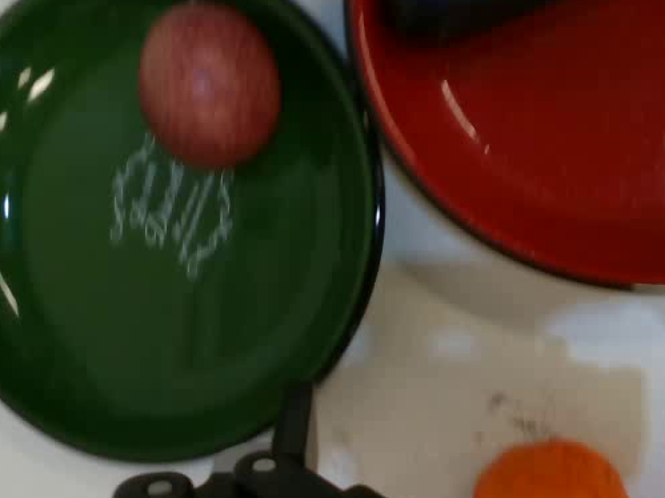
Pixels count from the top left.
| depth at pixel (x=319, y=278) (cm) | 36.8 |
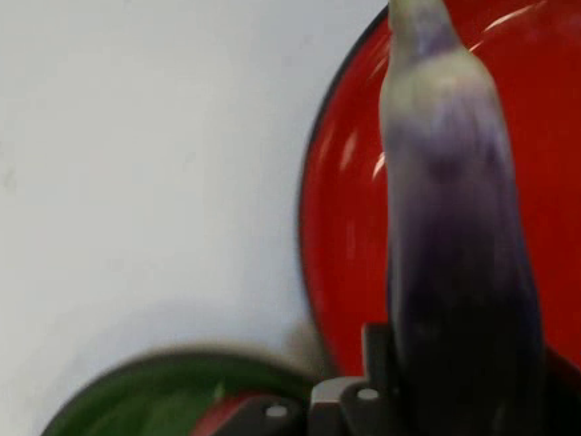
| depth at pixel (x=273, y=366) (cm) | 34.7 |
